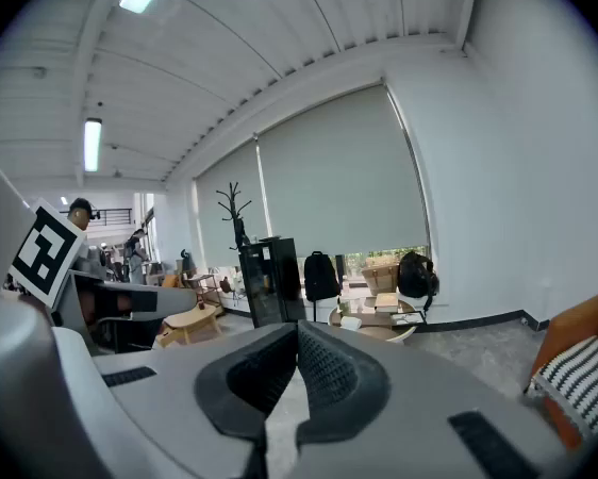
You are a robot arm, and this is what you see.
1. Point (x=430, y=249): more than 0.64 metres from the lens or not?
yes
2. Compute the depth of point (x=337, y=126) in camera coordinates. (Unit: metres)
approximately 1.67 metres
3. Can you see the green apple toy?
no
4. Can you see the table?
yes
